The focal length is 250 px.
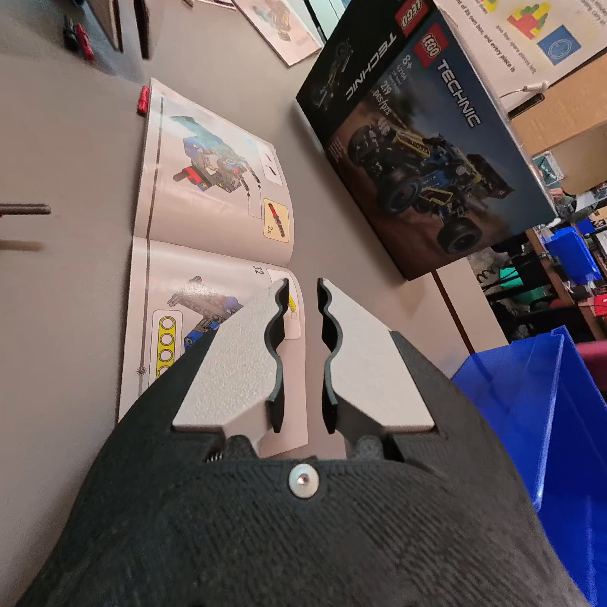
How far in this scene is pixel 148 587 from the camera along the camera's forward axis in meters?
0.038

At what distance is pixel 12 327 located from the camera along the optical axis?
0.107 m

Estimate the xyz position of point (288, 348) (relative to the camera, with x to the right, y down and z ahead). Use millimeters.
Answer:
(-10, 31, 172)

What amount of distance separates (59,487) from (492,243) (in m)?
0.341

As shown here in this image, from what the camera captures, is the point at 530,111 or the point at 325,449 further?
the point at 530,111

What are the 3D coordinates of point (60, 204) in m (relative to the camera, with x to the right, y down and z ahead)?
(-0.125, -0.051, 0.131)

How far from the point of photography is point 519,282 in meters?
2.023

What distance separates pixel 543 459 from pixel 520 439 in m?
0.022

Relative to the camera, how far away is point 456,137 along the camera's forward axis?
0.737 ft

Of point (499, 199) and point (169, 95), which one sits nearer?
point (169, 95)

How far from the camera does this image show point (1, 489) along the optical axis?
9.2cm

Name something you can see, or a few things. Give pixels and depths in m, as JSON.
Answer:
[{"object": "dark axle", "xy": [26, 209], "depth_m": 0.105}, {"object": "red pin", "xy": [143, 100], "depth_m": 0.175}, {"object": "booklet", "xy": [203, 210], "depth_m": 0.162}, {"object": "blue bin", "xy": [542, 427], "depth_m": 0.152}, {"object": "toy box", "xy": [427, 148], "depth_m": 0.240}]

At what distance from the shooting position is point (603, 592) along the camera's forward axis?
0.222m

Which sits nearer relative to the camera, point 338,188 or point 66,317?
point 66,317

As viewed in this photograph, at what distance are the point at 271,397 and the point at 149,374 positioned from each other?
85 millimetres

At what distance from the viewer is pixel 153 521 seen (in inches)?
1.75

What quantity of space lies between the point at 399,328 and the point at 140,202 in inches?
9.90

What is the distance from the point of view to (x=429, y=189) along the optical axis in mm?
255
